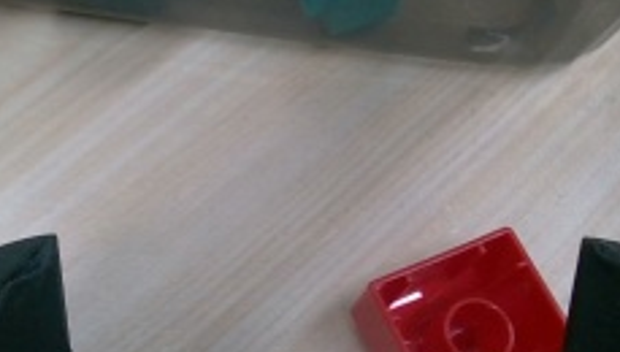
From where the picture was taken, point column 502, row 74 is about 166 millimetres away.
In this photo, of point column 323, row 134 and the red brick at pixel column 464, row 334, the one closer to the camera is the red brick at pixel column 464, row 334.
Relative to the camera, point column 415, row 166 sits at a depth of 149 millimetres.
As for point column 510, row 247 and point column 291, row 169, the farther away is point column 291, row 169.
